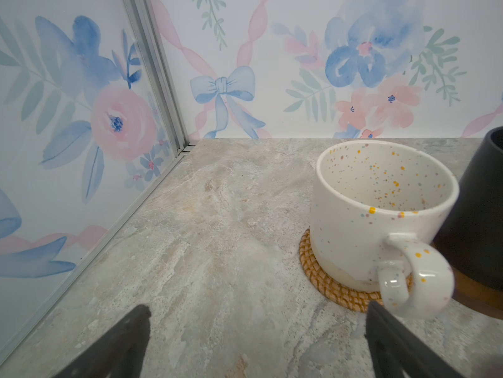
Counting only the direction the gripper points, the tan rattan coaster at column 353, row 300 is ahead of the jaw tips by 5.9 centimetres.
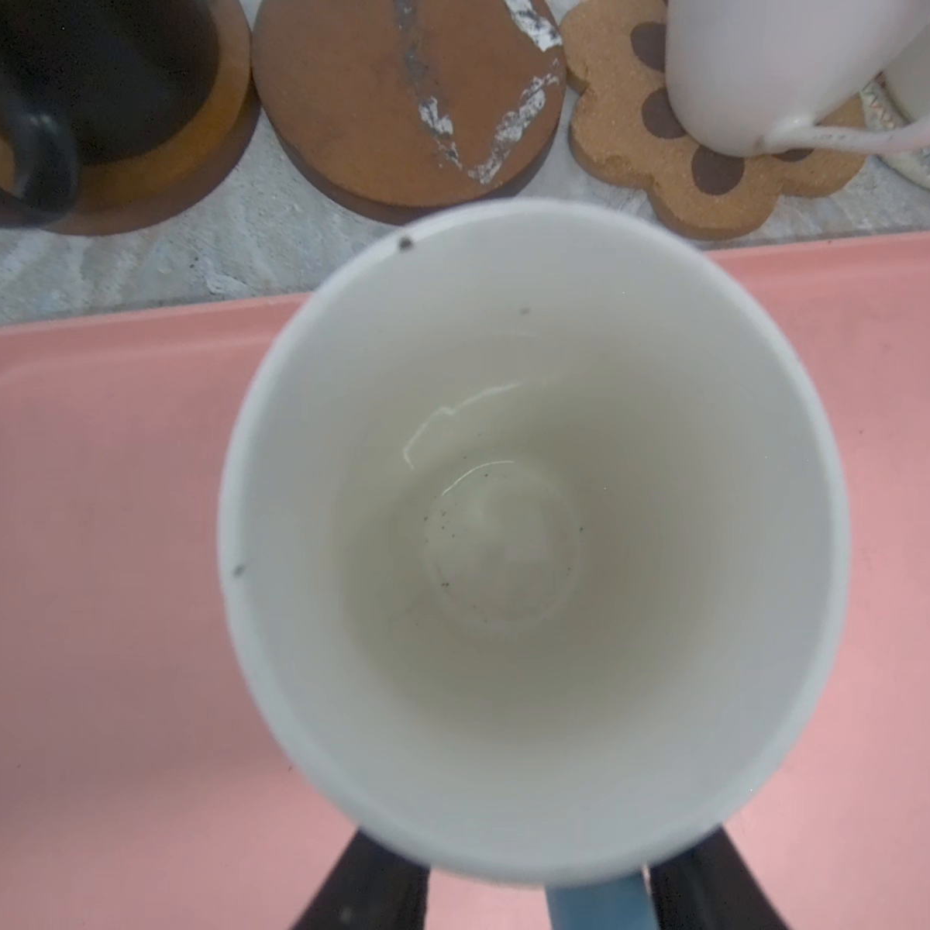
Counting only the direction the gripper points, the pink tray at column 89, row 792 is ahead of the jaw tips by 3.1 centimetres.
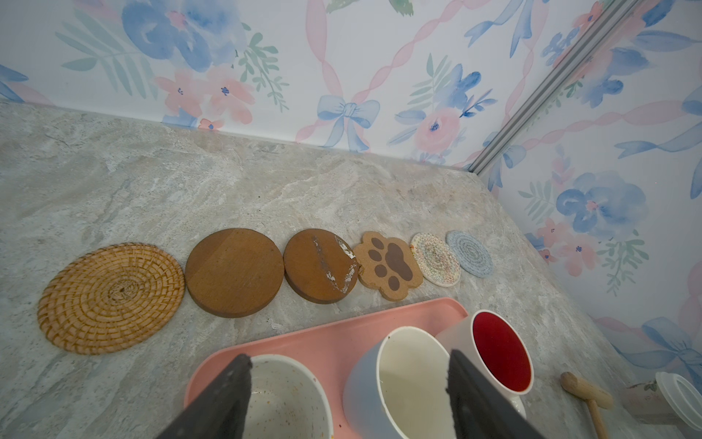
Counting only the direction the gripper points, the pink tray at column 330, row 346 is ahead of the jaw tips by 13.0 centimetres.
